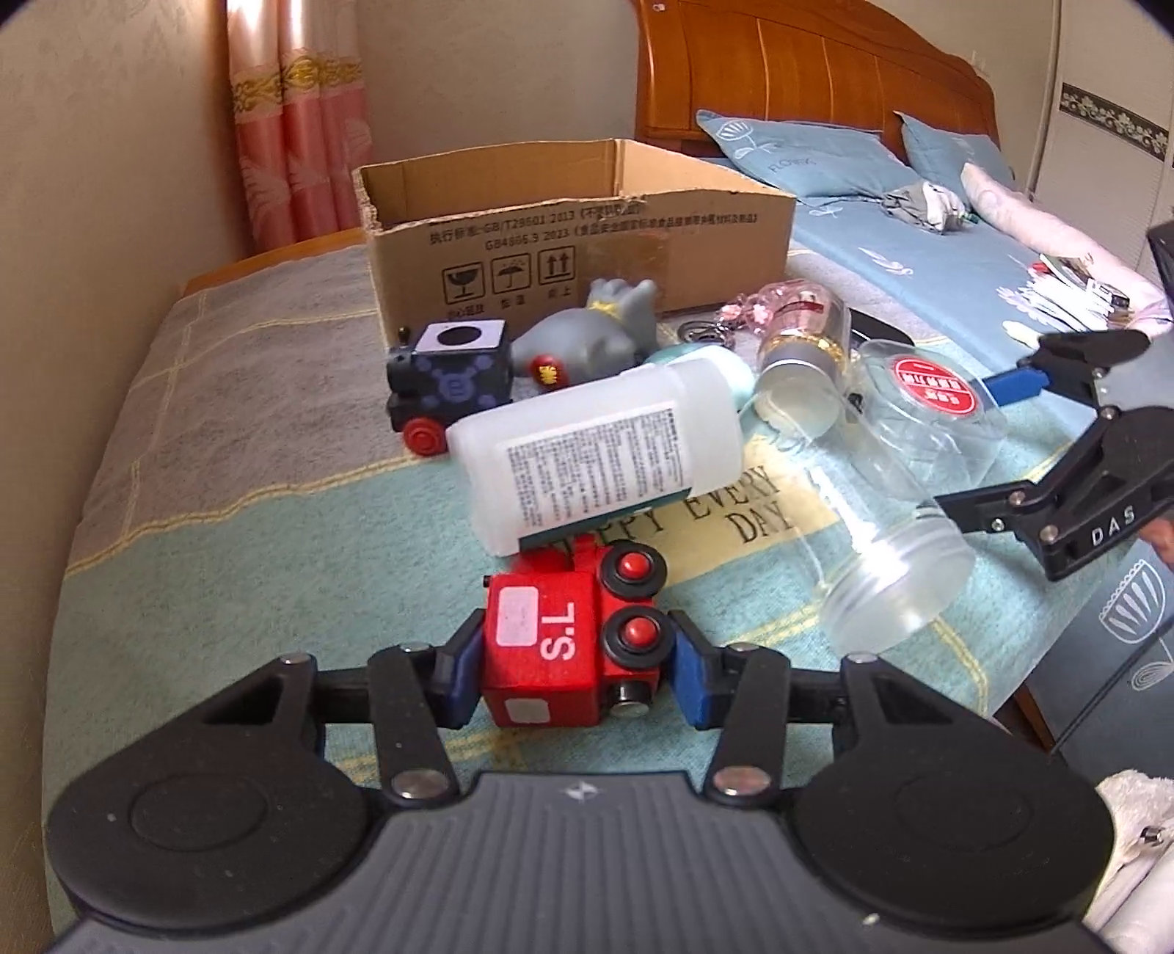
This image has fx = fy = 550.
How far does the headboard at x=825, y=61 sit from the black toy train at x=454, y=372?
Roughly 177.1 centimeters in a straight line.

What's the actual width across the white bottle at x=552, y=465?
Approximately 3.9 centimeters.

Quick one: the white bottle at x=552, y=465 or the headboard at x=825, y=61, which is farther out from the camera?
The headboard, it's more distant.

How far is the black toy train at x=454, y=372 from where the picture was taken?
About 19.9 centimeters from the camera.

